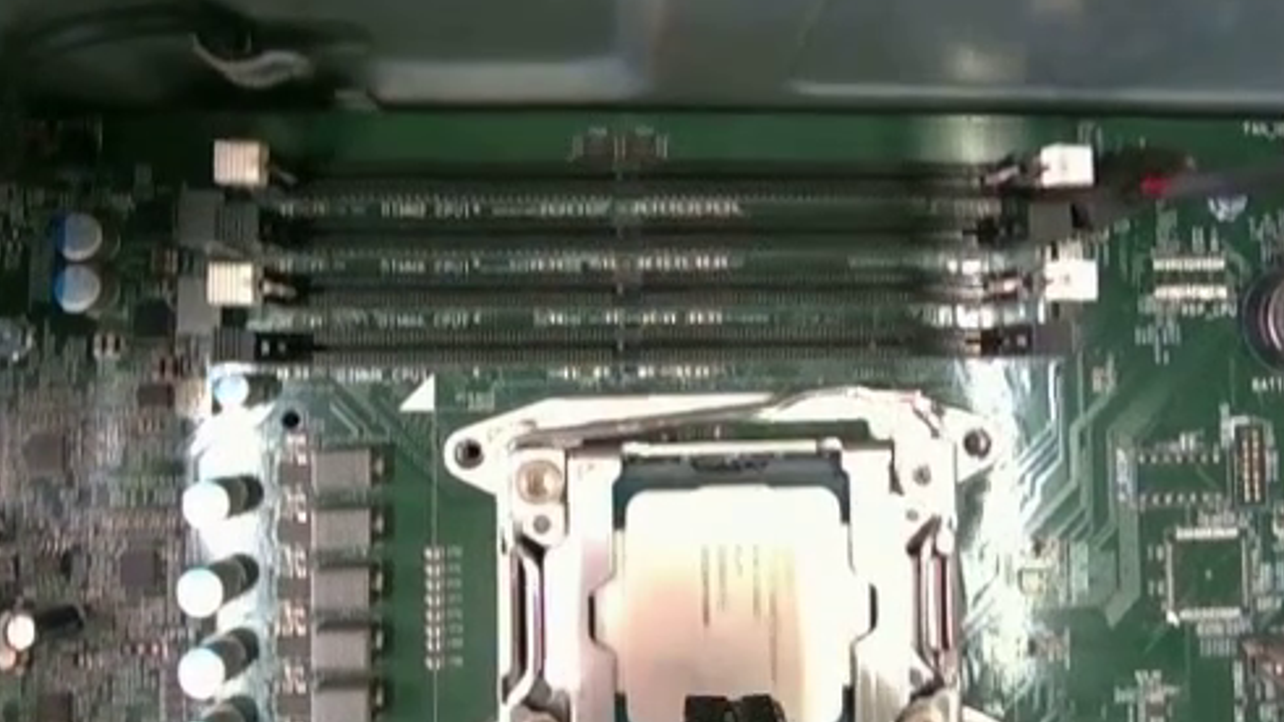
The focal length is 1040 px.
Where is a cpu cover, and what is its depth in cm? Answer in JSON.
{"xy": [730, 425], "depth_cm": 18.9}
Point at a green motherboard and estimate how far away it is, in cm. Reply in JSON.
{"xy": [1214, 453], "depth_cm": 19.8}
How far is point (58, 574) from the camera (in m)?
0.181
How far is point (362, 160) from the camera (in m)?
0.189
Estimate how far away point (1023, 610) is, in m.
0.193
